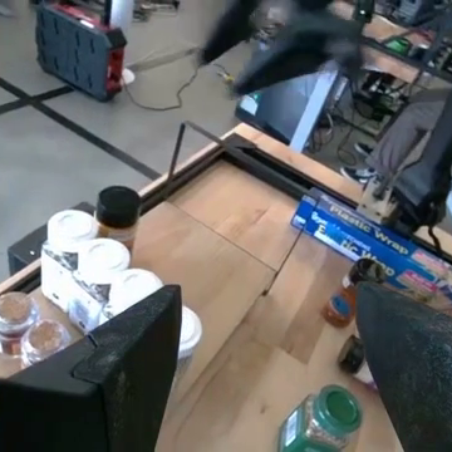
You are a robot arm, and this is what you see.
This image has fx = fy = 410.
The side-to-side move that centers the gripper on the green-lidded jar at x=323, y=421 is 8 cm to the right.
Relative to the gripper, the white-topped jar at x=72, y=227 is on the left.
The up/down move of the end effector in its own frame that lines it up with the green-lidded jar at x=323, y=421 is 23 cm down.
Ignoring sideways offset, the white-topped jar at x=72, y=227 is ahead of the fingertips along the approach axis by 26 cm.
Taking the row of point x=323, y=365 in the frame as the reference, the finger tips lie above it.
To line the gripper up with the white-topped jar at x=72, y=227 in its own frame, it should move 16 cm to the left and 7 cm down.
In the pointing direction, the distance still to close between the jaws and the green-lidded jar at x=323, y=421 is 19 cm.
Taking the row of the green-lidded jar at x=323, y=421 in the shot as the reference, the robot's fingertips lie above it.
